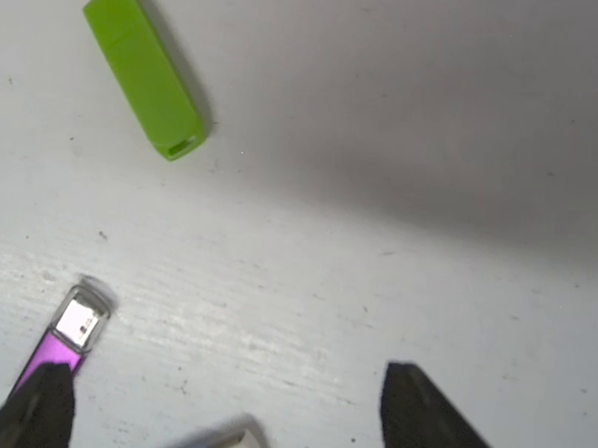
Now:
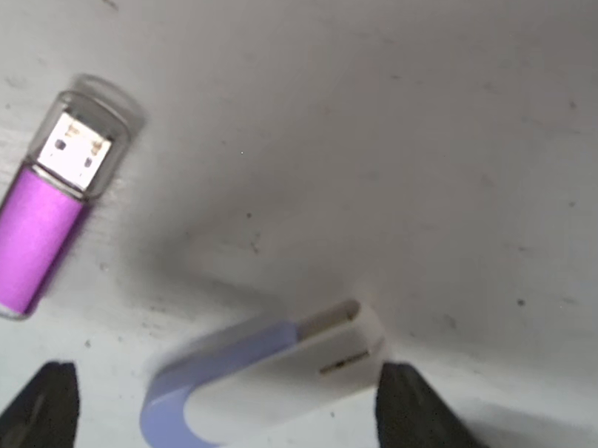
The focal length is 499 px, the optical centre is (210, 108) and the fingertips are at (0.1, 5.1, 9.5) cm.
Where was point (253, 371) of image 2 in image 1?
out of view
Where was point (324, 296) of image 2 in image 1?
[225, 425]
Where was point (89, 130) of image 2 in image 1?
[86, 309]
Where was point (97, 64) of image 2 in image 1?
[94, 269]
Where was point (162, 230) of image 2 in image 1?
[127, 376]
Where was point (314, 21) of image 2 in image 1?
[214, 252]
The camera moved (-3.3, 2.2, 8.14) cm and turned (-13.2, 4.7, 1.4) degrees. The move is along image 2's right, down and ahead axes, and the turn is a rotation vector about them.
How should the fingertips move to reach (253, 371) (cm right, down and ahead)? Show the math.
Match in image 1: out of view, so can't triangulate
Depth ≈ 11.4 cm
Right of the camera ≈ 1.0 cm
Down from the camera ≈ 5.6 cm
Offset = (right, down, depth) − fingertips = (1.0, 5.6, 11.4) − (0.1, 5.1, 9.5) = (0.9, 0.5, 1.9) cm
Would the fingertips close on that exact spot? maybe
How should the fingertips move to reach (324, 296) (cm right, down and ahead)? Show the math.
Match in image 1: (225, 425)
Lens distortion: small
With the camera's turn undone = (225, 425) rotated by (13.2, -4.7, -1.4) degrees = (190, 282)
Parallax in x = 190 − 324 = -134 px
Pixels from centre = 190 − 210 = -20 px
Depth = (focal length × move right − pixels from centre × move ahead) / parallax = (499 × (-3.3) − (-20) × 8.14) / (-134) = (-1646.7 − (-162.8)) / (-134) = -1483.9 / (-134) = 11.1 cm
Right of the camera ≈ 2.5 cm
Down from the camera ≈ 3.9 cm
Offset = (right, down, depth) − fingertips = (2.5, 3.9, 11.1) − (0.1, 5.1, 9.5) = (2.4, -1.2, 1.6) cm
Would the fingertips close on that exact spot? no
